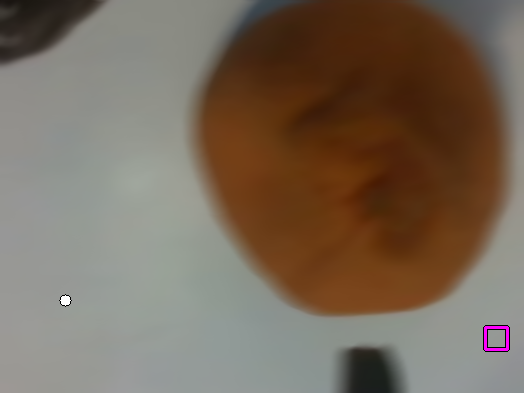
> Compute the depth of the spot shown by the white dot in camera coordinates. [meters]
about 0.215 m
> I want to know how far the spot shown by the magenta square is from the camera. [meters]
about 0.215 m
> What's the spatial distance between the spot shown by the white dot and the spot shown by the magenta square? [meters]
about 0.150 m
